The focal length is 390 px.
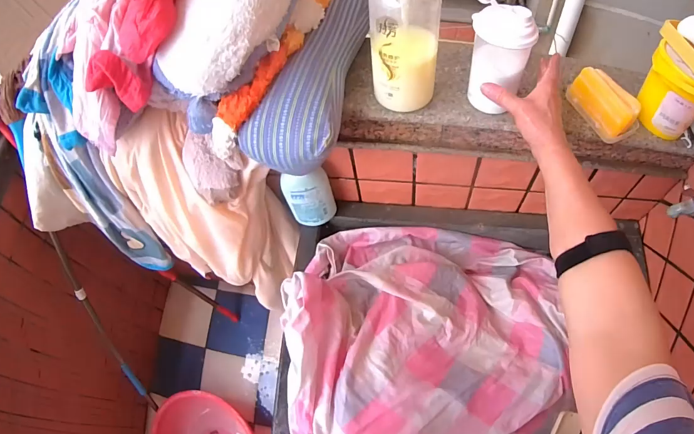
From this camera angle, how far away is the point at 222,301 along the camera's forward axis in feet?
4.793

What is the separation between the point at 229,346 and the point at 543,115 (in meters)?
1.358

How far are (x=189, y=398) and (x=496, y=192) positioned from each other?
1143mm

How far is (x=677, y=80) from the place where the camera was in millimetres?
350

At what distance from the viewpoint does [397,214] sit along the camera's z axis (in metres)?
0.745

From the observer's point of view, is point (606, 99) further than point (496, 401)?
No

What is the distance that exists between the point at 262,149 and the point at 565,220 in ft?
1.165

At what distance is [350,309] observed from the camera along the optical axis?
2.078ft

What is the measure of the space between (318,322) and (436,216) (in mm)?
320

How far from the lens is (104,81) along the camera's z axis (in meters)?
0.371

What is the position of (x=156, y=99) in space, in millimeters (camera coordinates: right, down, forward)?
(-281, -162, 488)

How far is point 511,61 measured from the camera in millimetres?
426

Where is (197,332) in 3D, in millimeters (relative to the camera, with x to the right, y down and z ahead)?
(-600, 446, 1385)

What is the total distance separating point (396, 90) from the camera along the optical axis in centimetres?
47.8

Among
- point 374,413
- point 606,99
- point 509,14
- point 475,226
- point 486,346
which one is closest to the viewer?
point 509,14

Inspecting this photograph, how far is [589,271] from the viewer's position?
0.959ft

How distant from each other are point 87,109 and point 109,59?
0.104 m

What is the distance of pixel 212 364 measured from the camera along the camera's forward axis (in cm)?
137.1

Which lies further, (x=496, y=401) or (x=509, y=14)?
(x=496, y=401)

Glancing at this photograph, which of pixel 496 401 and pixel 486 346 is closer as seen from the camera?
pixel 496 401

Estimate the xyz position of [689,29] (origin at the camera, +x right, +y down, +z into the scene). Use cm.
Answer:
(46.3, -26.5, 32.5)

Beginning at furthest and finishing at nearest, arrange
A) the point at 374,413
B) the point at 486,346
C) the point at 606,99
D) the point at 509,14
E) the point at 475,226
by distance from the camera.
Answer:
the point at 475,226, the point at 486,346, the point at 374,413, the point at 606,99, the point at 509,14

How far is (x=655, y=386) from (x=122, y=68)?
0.602 metres
